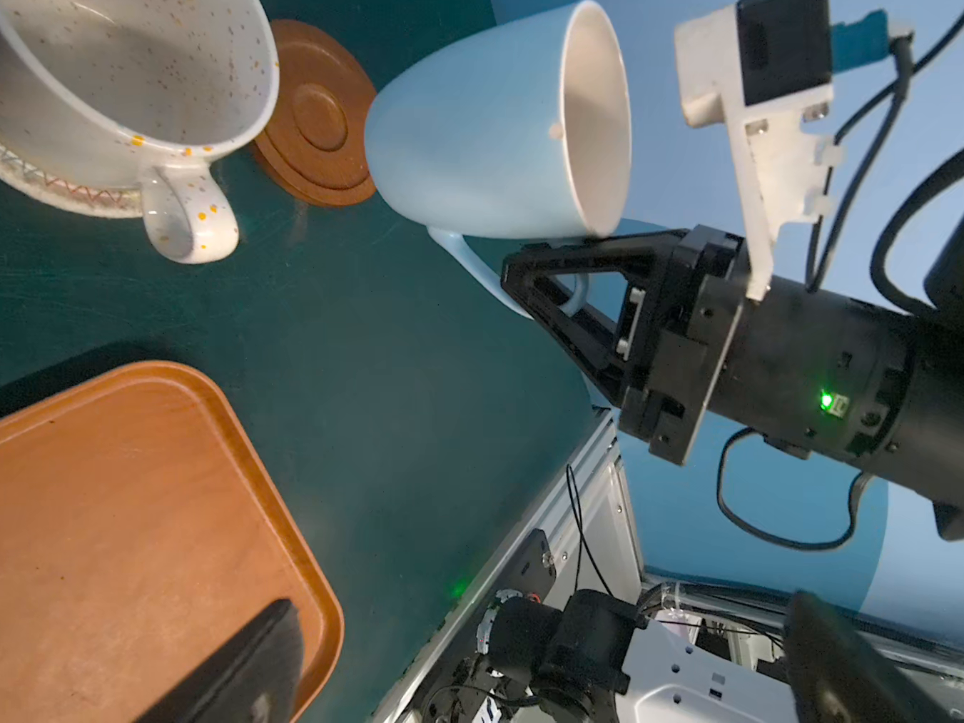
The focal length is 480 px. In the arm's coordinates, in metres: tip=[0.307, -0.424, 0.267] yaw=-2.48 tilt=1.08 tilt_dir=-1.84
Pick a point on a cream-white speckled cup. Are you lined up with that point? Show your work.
Cream-white speckled cup: pixel (104, 29)
Spot straight below the gripper: (106, 480)
Gap right in the image ≈ -0.015 m
Gap up in the image ≈ 0.203 m
Image right, in the arm's axes = (cos(yaw), sin(yaw)) = (cos(-2.48), sin(-2.48)) = (-0.789, -0.614)
Image up, in the arm's axes = (-sin(yaw), cos(yaw)) = (0.614, -0.789)
Move = gap right × image right + gap up × image up = -0.015 × (-0.789, -0.614) + 0.203 × (0.614, -0.789) = (0.136, -0.151) m
Target = tip + move = (0.307, -0.424) + (0.136, -0.151) = (0.443, -0.575) m
Distance to move = √(0.136² + (-0.151)²) = 0.203 m
Lined up (within 0.02 m)? 0.203 ≥ 0.02, so no
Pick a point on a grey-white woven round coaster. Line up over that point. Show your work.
Grey-white woven round coaster: pixel (15, 170)
Spot straight below the gripper: (106, 480)
Gap right in the image ≈ -0.039 m
Gap up in the image ≈ 0.129 m
Image right, in the arm's axes = (cos(yaw), sin(yaw)) = (cos(-2.48), sin(-2.48)) = (-0.789, -0.614)
Image up, in the arm's axes = (-sin(yaw), cos(yaw)) = (0.614, -0.789)
Move = gap right × image right + gap up × image up = -0.039 × (-0.789, -0.614) + 0.129 × (0.614, -0.789) = (0.110, -0.078) m
Target = tip + move = (0.307, -0.424) + (0.110, -0.078) = (0.417, -0.502) m
Distance to move = √(0.110² + (-0.078)²) = 0.135 m
Lined up before moving (within 0.02 m)? 0.135 ≥ 0.02, so no
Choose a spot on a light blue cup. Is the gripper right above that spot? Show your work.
Light blue cup: pixel (482, 125)
Spot straight below the gripper: (106, 480)
Gap right in the image ≈ 0.053 m
Gap up in the image ≈ 0.133 m
Image right, in the arm's axes = (cos(yaw), sin(yaw)) = (cos(-2.48), sin(-2.48)) = (-0.789, -0.614)
Image up, in the arm's axes = (-sin(yaw), cos(yaw)) = (0.614, -0.789)
Move = gap right × image right + gap up × image up = 0.053 × (-0.789, -0.614) + 0.133 × (0.614, -0.789) = (0.040, -0.137) m
Target = tip + move = (0.307, -0.424) + (0.040, -0.137) = (0.347, -0.561) m
Distance to move = √(0.040² + (-0.137)²) = 0.143 m
Lined up (within 0.02 m)? 0.143 ≥ 0.02, so no
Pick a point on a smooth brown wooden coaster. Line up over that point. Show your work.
Smooth brown wooden coaster: pixel (311, 111)
Spot straight below the gripper: (106, 480)
Gap right in the image ≈ 0.088 m
Gap up in the image ≈ 0.209 m
Image right, in the arm's axes = (cos(yaw), sin(yaw)) = (cos(-2.48), sin(-2.48)) = (-0.789, -0.614)
Image up, in the arm's axes = (-sin(yaw), cos(yaw)) = (0.614, -0.789)
Move = gap right × image right + gap up × image up = 0.088 × (-0.789, -0.614) + 0.209 × (0.614, -0.789) = (0.059, -0.219) m
Target = tip + move = (0.307, -0.424) + (0.059, -0.219) = (0.366, -0.643) m
Distance to move = √(0.059² + (-0.219)²) = 0.227 m
Lined up before moving (within 0.02 m)? 0.227 ≥ 0.02, so no
